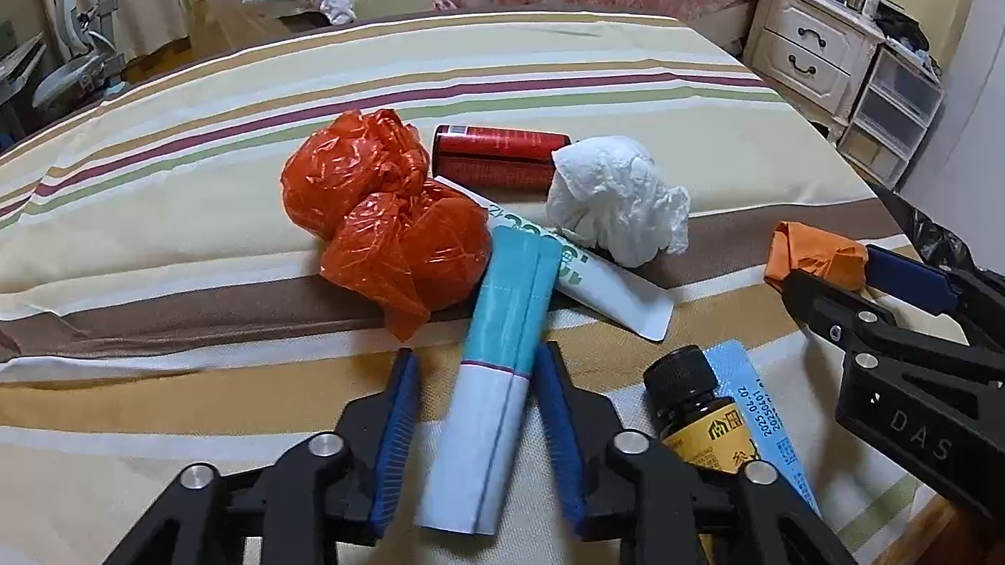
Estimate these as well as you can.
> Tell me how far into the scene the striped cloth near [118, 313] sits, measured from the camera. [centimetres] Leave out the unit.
13.5
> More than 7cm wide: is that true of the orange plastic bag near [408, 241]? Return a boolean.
false
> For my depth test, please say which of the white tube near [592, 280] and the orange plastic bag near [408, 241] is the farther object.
white tube
